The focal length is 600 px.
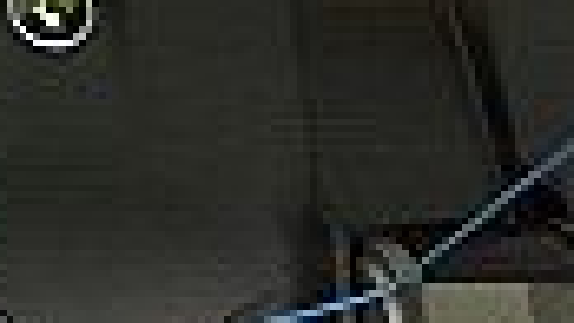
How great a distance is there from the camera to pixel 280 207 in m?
0.433

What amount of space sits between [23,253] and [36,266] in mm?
12

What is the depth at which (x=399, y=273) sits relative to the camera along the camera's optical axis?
1.179 ft

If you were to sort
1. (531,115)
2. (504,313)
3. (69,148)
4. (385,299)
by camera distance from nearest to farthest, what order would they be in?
(504,313), (385,299), (69,148), (531,115)

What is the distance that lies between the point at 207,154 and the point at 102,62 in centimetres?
9.6

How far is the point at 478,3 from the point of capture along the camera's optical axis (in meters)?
0.549

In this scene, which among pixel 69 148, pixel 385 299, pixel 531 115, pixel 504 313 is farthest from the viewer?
pixel 531 115

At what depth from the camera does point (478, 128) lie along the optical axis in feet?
1.765

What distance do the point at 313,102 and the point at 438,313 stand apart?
0.226m

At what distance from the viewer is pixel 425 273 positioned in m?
0.360

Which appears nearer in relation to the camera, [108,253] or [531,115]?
[108,253]

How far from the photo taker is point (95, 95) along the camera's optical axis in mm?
435

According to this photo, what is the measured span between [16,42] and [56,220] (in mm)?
123

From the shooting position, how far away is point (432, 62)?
0.546 m

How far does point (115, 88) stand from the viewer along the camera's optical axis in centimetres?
43.8

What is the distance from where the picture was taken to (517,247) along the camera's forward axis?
390 mm

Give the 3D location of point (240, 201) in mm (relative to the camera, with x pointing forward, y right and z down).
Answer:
(432, -32, 29)

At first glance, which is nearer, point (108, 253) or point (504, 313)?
point (504, 313)

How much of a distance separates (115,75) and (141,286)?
0.149 metres

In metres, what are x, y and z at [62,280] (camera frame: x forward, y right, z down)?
(0.404, -0.145, 0.078)

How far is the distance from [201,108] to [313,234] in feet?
0.400

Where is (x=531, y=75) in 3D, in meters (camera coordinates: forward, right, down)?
(0.531, 0.223, -0.078)

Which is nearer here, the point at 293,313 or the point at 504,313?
the point at 504,313
